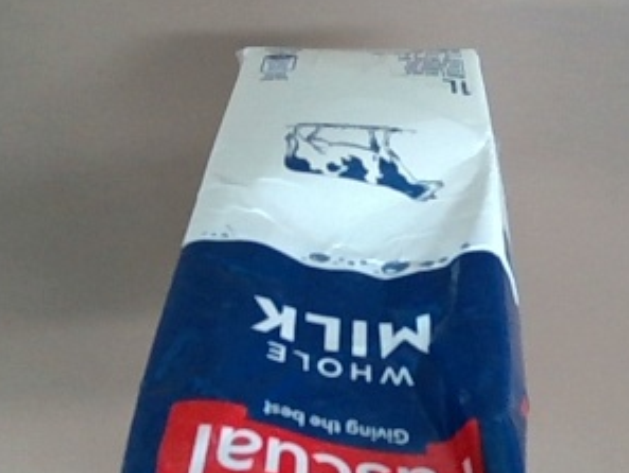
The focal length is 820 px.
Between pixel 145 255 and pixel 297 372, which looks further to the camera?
pixel 145 255

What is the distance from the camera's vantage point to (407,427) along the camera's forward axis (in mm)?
133

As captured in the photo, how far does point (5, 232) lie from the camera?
45.0 centimetres

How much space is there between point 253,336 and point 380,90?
4.31 inches

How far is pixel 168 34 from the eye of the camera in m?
0.40

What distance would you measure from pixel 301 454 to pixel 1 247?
0.37 metres

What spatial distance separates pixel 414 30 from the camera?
39.4 centimetres

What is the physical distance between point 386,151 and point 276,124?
0.03 metres

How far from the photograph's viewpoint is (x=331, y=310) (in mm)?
157

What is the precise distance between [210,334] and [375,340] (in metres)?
0.03

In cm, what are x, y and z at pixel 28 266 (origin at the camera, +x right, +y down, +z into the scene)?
(-15.4, 1.7, 45.8)

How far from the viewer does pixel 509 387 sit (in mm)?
142

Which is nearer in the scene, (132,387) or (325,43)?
(325,43)

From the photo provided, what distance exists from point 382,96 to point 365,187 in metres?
0.05

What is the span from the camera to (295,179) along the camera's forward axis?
195mm

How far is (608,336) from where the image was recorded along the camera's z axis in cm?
46.1

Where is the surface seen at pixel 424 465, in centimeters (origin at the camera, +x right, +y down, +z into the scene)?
(1.7, 3.6, 12.6)

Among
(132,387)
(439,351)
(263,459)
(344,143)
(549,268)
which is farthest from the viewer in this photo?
(132,387)

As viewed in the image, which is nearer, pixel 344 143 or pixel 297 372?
pixel 297 372

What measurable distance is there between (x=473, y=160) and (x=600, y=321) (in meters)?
0.29

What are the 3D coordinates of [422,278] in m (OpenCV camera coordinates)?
(0.022, 0.009, 0.165)

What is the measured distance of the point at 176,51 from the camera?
15.93 inches

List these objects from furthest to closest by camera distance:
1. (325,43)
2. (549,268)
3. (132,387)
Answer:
(132,387) → (549,268) → (325,43)
